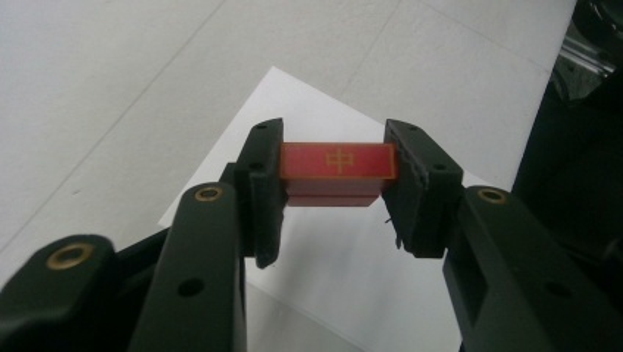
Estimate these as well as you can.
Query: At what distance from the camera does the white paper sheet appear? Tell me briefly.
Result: The white paper sheet is at a depth of 152 millimetres.
